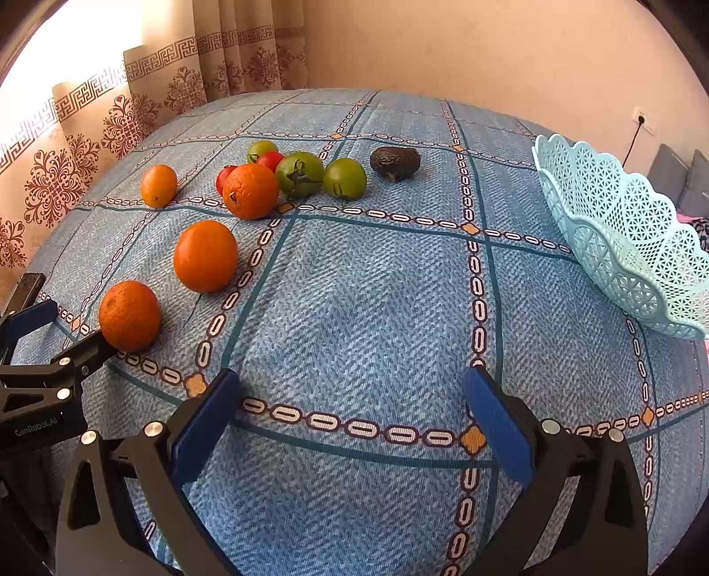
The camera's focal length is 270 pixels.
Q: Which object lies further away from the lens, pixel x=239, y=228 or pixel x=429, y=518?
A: pixel x=239, y=228
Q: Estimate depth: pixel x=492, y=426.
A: approx. 7.9cm
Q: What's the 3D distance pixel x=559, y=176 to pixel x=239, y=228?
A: approx. 26.7cm
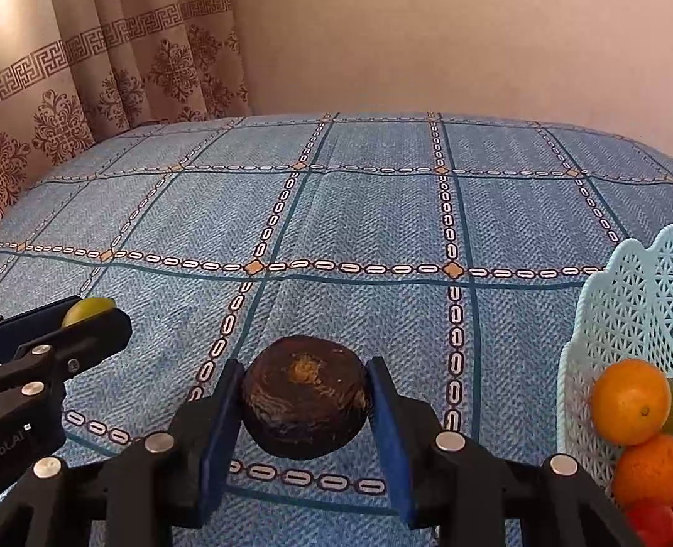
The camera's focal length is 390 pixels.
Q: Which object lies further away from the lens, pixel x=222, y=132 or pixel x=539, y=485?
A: pixel x=222, y=132
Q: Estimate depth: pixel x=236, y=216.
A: approx. 29.2cm
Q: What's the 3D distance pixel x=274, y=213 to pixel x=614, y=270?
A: approx. 23.3cm
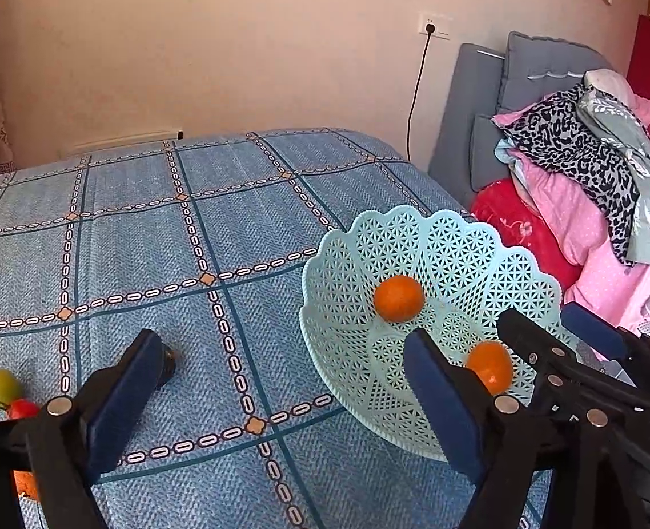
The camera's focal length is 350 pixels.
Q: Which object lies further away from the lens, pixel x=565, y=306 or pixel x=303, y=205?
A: pixel x=303, y=205
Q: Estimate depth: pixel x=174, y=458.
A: approx. 17.8cm
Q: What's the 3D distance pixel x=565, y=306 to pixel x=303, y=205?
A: approx. 27.5cm
